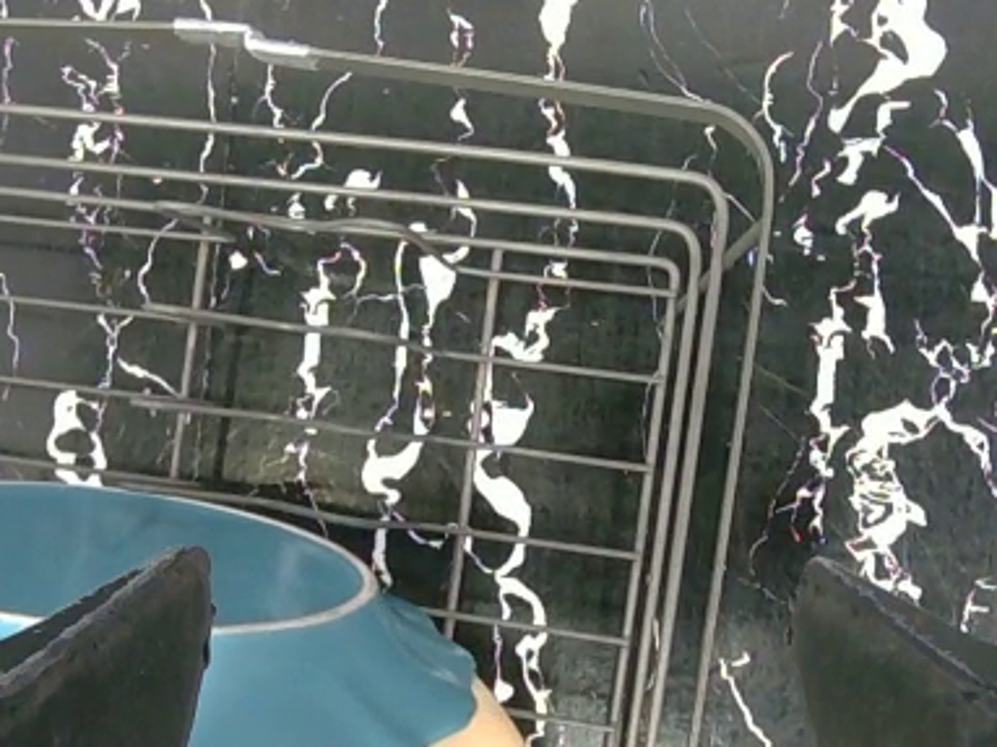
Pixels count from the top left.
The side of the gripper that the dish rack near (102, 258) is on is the left.
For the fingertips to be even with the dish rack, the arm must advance 0.239 m.
